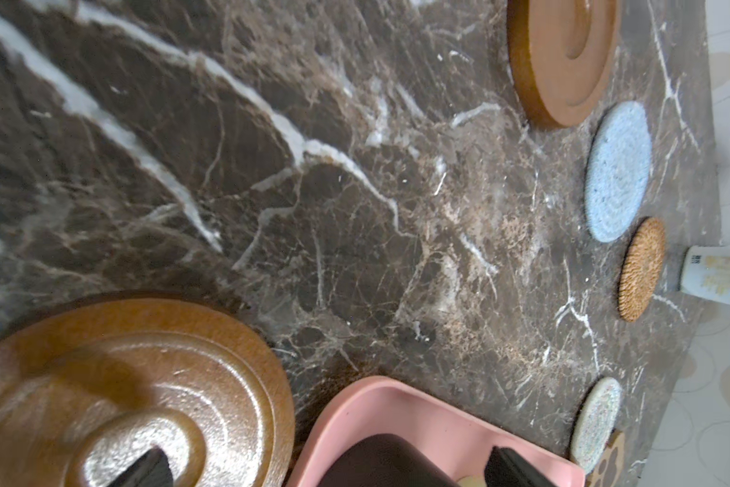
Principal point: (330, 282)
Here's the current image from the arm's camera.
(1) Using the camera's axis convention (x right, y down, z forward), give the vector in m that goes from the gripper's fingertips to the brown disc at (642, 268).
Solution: (0.333, -0.067, 0.243)
